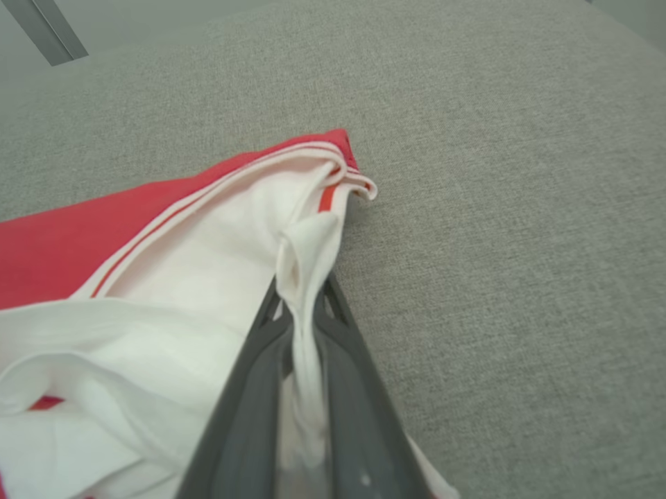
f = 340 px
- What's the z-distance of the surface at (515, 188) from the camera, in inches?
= 6.3
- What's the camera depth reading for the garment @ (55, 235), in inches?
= 5.9
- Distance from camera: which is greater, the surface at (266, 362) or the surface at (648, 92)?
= surface at (648, 92)
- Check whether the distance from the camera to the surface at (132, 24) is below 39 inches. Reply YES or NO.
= YES
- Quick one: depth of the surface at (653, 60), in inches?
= 8.2
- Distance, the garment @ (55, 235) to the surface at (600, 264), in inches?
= 9.3
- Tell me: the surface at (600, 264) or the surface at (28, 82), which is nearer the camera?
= surface at (600, 264)
